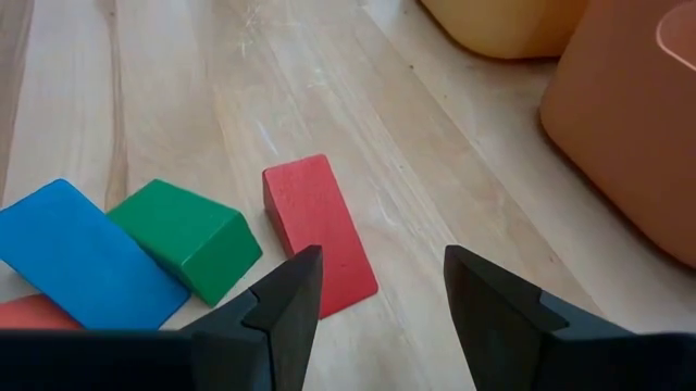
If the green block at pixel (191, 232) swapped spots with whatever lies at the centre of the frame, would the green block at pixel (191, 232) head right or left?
right

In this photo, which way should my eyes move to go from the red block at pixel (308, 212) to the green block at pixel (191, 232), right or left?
left

